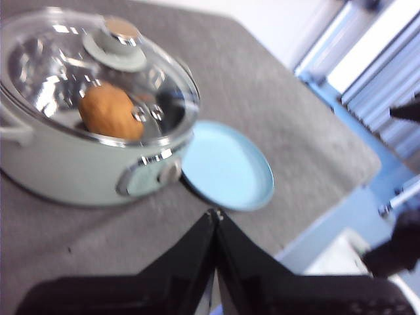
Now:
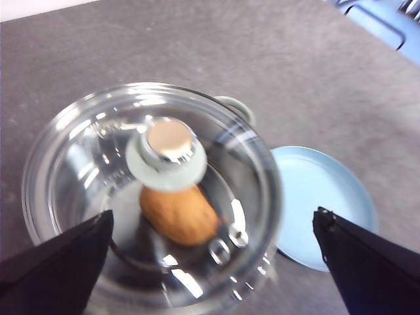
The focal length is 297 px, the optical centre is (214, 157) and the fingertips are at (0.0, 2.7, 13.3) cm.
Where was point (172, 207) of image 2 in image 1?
[107, 104]
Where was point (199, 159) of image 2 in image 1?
[139, 58]
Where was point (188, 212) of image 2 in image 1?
[119, 109]
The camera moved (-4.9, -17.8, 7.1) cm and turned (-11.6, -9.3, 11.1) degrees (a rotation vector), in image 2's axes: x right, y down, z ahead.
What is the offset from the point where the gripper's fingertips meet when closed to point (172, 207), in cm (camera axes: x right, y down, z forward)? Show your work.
In image 1: (107, 104)
Lens distortion: small
With the camera's turn undone = (107, 104) rotated by (11.6, 9.3, -11.1) degrees = (141, 61)
Parallax in y = 61 - 207 = -146 px
Pixels from centre = 61 - 157 = -96 px
Depth = (focal length · move down - pixels from centre · move ahead) / parallax = (297 · (-17.8) - (-96) · 7.1) / (-146) = (-5286.6 - (-681.6)) / (-146) = -4605 / (-146) = 31.5 cm
Right of the camera = (x - centre x) · depth / focal length = (172 - 214) · 31.5 / 297 = -4.5 cm
Down from the camera = (y - centre y) · depth / focal length = (207 - 157) · 31.5 / 297 = 5.3 cm
Offset = (right, down, depth) - fingertips = (-4.5, 5.3, 31.5) - (0.0, 2.7, 13.3) = (-4.5, 2.6, 18.2) cm
Between the fingers? no
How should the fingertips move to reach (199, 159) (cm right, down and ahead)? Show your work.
In image 1: (139, 58)
Lens distortion: small
With the camera's turn undone = (139, 58) rotated by (11.6, 9.3, -11.1) degrees = (160, 4)
Parallax in y = 4 - 159 = -155 px
Pixels from centre = 4 - 157 = -153 px
Depth = (focal length · move down - pixels from centre · move ahead) / parallax = (297 · (-17.8) - (-153) · 7.1) / (-155) = (-5286.6 - (-1086.3)) / (-155) = -4200.3 / (-155) = 27.1 cm
Right of the camera = (x - centre x) · depth / focal length = (199 - 214) · 27.1 / 297 = -1.4 cm
Down from the camera = (y - centre y) · depth / focal length = (159 - 157) · 27.1 / 297 = 0.2 cm
Offset = (right, down, depth) - fingertips = (-1.4, 0.2, 27.1) - (0.0, 2.7, 13.3) = (-1.4, -2.5, 13.8) cm
Between the fingers? no
